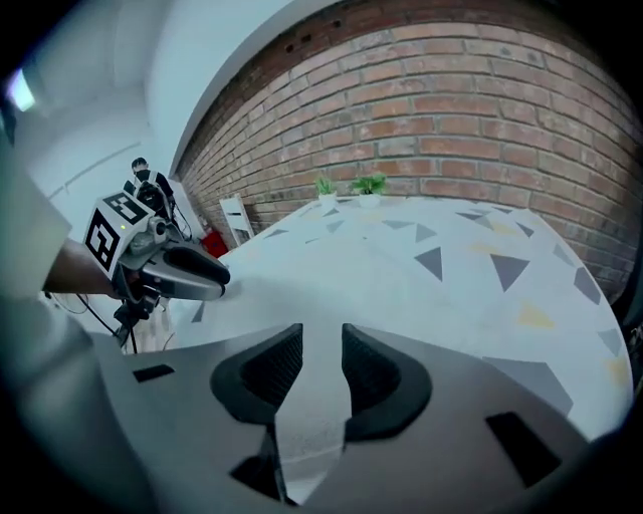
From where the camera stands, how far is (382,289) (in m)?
0.17

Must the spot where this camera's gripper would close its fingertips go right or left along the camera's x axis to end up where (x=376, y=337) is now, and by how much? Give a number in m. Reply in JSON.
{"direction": "right", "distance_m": 0.039}

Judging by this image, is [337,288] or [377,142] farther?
[377,142]

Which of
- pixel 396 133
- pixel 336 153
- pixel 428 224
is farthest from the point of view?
pixel 336 153

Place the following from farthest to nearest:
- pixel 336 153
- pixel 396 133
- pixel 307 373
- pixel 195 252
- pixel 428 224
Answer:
pixel 336 153, pixel 396 133, pixel 428 224, pixel 195 252, pixel 307 373

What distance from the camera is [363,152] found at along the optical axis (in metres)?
0.42

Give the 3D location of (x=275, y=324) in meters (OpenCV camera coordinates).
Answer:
(-0.055, 0.082, 0.165)

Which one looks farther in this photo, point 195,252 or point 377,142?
point 377,142

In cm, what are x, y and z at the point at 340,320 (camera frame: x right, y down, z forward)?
(1.9, 7.1, 15.4)

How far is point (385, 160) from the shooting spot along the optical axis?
40.0cm

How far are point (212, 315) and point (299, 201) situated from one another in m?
0.59

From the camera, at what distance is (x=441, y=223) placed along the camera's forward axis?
268 mm

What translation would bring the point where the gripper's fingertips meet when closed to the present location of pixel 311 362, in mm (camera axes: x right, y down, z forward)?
(-3, 46, 15)

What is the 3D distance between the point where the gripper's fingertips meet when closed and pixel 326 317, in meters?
0.06

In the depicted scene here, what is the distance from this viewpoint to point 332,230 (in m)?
0.34

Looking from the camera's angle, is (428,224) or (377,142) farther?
(377,142)

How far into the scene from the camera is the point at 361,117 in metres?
0.36

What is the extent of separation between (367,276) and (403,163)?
392mm

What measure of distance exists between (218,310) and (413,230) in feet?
1.22

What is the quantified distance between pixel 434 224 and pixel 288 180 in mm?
598

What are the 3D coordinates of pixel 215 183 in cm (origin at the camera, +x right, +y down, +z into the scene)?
(-86.0, -57.5, 100.8)

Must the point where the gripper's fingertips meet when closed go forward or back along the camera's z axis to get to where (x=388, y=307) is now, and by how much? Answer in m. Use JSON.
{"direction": "forward", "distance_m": 0.046}

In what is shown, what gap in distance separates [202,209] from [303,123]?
1734mm

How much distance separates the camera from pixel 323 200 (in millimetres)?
471

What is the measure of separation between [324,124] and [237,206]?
0.69 metres

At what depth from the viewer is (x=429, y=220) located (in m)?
0.29

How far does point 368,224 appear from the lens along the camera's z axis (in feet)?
1.08
